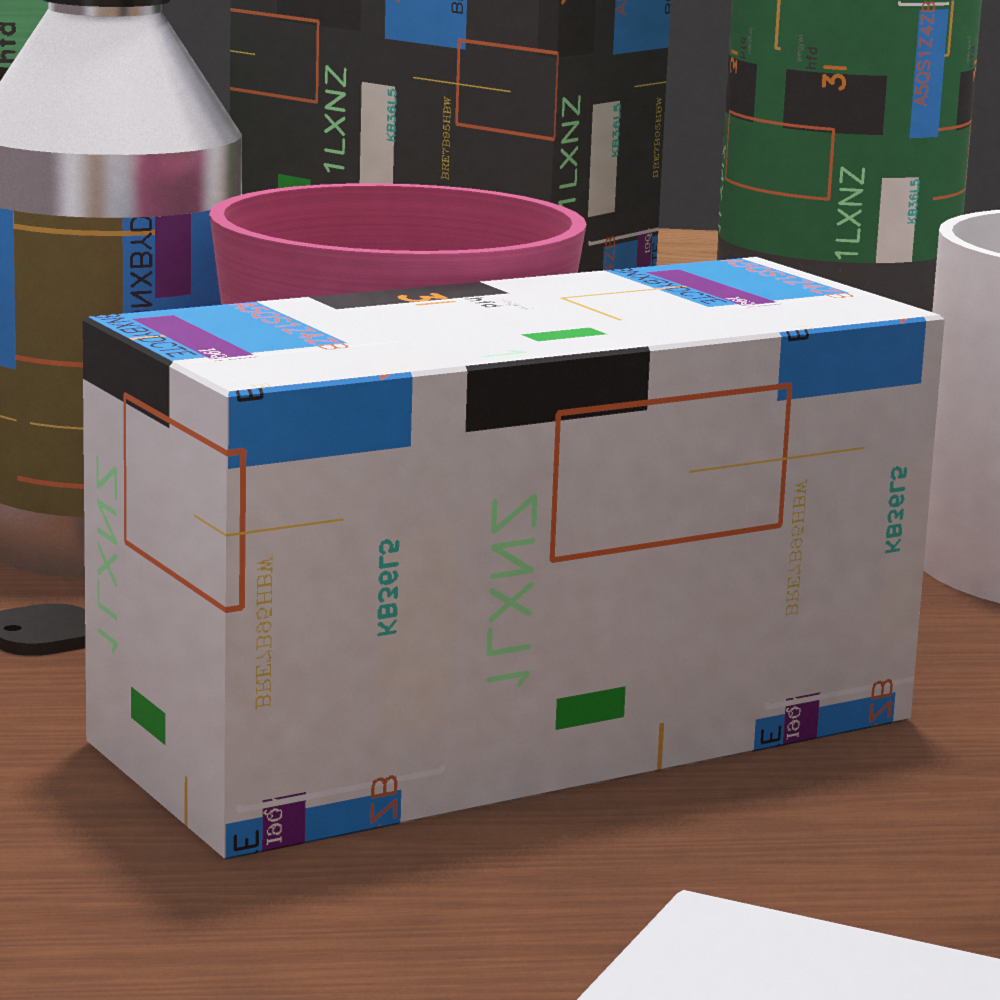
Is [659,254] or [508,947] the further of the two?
[659,254]

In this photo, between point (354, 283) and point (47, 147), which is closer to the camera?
point (354, 283)

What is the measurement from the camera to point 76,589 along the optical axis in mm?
623

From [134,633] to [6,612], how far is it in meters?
0.102

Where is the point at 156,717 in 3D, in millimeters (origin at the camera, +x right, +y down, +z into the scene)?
(-64, 40, 499)

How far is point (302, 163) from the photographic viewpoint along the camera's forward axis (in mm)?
905

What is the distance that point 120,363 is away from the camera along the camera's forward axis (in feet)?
1.621

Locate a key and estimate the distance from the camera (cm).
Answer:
[42,629], 58.7 cm

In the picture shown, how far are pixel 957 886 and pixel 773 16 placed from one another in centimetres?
38.4

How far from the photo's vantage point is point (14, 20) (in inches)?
33.18

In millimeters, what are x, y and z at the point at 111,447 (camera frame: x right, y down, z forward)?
(-73, -10, 502)

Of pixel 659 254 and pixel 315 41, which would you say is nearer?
pixel 315 41

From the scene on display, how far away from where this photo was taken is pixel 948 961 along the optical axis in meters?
0.358

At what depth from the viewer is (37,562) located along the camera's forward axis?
63.2cm

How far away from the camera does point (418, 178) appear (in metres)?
0.875

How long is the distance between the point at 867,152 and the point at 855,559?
0.287 m

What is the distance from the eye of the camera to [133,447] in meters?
0.493

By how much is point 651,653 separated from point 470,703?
41mm
